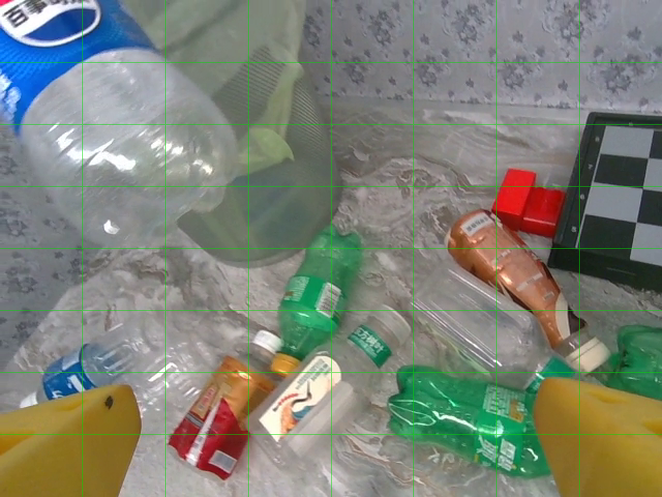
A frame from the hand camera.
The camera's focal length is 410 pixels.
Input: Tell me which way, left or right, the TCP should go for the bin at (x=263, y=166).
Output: From what I can see, left.
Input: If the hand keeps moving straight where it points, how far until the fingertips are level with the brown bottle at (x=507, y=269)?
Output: Looks like 9.4 inches.
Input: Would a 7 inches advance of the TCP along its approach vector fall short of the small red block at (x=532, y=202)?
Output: yes
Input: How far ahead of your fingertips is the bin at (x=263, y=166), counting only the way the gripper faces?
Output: 11.6 inches along the approach axis.
